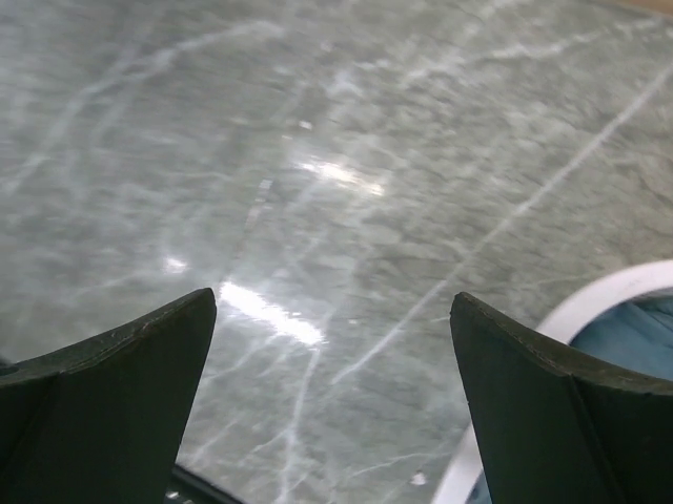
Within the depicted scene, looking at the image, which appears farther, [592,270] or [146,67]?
[146,67]

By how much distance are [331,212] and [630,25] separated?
215 millimetres

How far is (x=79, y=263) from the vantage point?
0.309 meters

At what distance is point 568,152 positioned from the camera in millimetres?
252

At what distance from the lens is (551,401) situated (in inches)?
2.98

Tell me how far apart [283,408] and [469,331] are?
191mm

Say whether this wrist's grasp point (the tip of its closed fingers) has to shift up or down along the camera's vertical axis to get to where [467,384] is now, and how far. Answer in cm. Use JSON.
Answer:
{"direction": "down", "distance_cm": 2.4}

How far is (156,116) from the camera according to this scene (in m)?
0.300

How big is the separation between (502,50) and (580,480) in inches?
10.25

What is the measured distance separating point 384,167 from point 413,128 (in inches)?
1.24

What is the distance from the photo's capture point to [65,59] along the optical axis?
0.315 meters

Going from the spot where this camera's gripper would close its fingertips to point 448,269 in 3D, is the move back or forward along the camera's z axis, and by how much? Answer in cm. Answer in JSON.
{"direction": "forward", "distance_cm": 11.3}

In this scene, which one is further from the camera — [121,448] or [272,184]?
[272,184]

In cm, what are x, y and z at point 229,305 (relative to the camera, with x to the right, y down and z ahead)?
(-8.0, 3.8, 28.7)

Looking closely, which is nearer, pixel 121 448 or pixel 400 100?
pixel 121 448

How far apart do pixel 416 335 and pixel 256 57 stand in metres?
0.220

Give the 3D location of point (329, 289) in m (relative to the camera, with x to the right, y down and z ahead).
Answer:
(-0.010, 0.026, 0.275)

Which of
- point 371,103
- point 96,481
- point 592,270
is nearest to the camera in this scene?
point 96,481

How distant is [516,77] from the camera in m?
0.258

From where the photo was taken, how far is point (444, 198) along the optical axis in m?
0.264

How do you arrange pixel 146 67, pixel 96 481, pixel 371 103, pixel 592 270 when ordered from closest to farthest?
pixel 96 481 → pixel 592 270 → pixel 371 103 → pixel 146 67

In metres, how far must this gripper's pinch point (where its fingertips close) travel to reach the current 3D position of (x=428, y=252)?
0.131

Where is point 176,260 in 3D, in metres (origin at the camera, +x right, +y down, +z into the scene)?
(-0.121, 0.008, 0.295)

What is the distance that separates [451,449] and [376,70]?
0.823ft

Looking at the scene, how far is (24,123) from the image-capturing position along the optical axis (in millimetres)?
320

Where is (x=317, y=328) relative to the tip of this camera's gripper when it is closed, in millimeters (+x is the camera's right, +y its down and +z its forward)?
(-13, 34, 127)

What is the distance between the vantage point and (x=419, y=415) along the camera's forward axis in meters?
0.264
